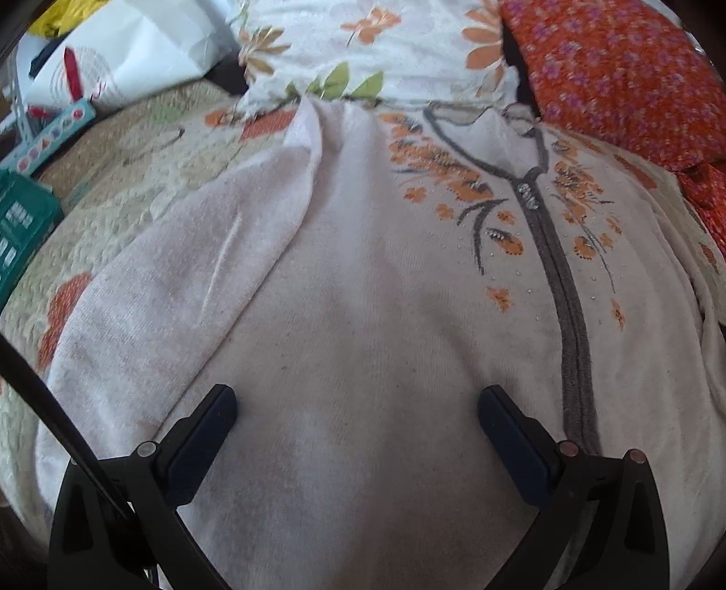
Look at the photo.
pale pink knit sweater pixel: (362, 280)
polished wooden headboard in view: 0
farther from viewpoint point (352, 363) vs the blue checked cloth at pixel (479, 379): no blue checked cloth in view
